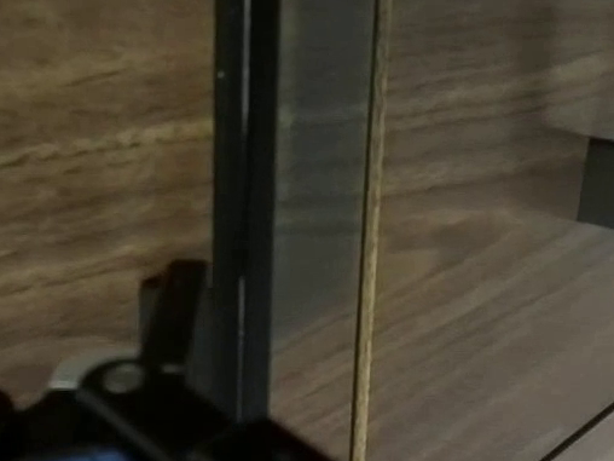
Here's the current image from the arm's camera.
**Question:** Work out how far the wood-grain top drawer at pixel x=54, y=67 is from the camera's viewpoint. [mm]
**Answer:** About 171 mm.

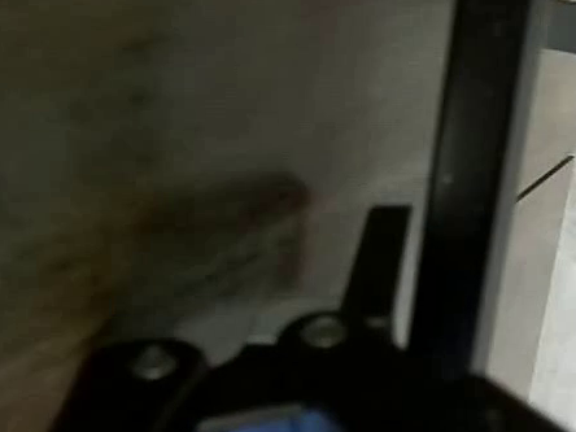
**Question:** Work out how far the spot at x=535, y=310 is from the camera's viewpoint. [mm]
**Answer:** About 813 mm.

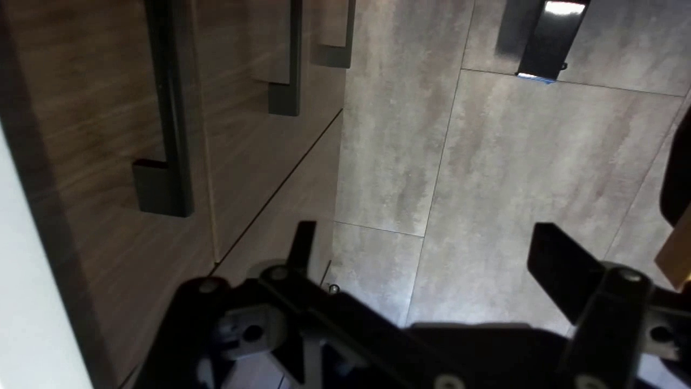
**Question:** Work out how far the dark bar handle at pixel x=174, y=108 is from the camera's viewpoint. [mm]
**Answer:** About 222 mm.

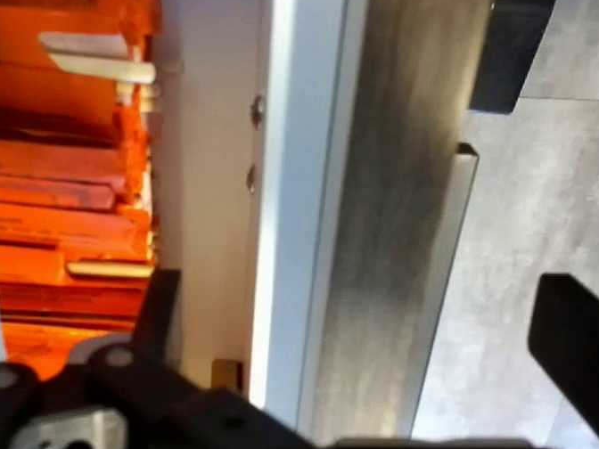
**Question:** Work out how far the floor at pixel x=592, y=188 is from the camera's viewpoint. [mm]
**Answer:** About 1068 mm.

